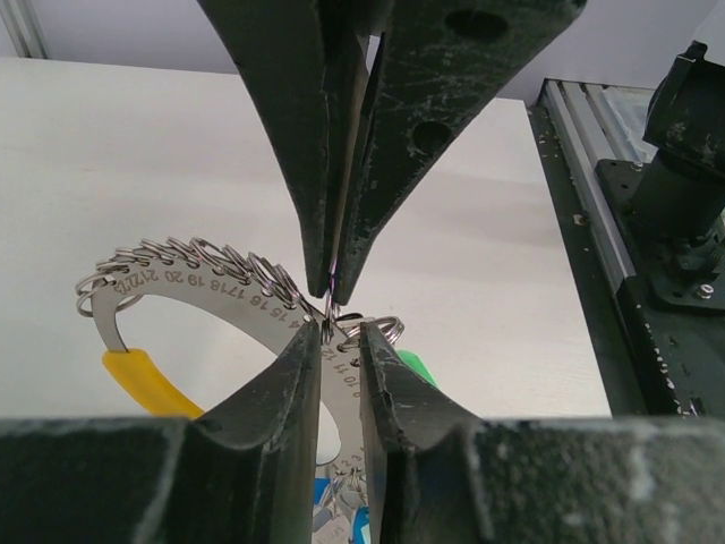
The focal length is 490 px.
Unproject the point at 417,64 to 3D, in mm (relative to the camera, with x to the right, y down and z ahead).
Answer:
(9, -34, 79)

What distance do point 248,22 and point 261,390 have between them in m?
0.06

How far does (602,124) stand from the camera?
0.58m

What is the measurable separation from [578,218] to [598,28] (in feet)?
1.00

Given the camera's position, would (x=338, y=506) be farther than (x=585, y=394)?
No

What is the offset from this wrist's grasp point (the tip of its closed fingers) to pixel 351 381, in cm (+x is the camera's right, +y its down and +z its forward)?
(0.3, 2.1, 2.7)

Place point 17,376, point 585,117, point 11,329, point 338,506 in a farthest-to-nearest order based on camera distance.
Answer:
1. point 585,117
2. point 11,329
3. point 17,376
4. point 338,506

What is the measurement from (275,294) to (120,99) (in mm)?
528

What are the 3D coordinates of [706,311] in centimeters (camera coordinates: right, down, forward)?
(24.6, 2.8, 35.5)

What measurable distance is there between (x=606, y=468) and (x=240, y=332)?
0.31 metres

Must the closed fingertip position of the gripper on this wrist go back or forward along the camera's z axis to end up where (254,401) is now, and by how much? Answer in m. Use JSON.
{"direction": "back", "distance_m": 0.064}

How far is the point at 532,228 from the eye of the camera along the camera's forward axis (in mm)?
428

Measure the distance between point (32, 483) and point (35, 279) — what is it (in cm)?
38.9

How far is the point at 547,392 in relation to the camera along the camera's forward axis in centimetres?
30.6

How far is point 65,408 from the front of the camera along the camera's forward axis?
0.28m

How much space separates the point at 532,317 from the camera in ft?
1.16

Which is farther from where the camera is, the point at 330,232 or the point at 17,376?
the point at 17,376

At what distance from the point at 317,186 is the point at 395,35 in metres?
0.05

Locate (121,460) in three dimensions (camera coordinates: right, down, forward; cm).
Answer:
(-1.6, 1.3, 3.2)

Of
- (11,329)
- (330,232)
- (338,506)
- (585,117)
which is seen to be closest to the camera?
(330,232)

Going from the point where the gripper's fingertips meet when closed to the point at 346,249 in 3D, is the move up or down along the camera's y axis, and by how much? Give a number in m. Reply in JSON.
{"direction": "up", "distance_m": 0.024}

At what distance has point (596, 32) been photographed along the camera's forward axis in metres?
0.61

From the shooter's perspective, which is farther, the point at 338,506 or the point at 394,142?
the point at 338,506

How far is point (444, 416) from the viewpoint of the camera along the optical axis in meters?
0.08

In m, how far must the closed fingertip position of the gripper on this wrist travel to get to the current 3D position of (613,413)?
0.24

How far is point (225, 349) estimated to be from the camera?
1.033ft

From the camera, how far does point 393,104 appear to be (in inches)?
3.49
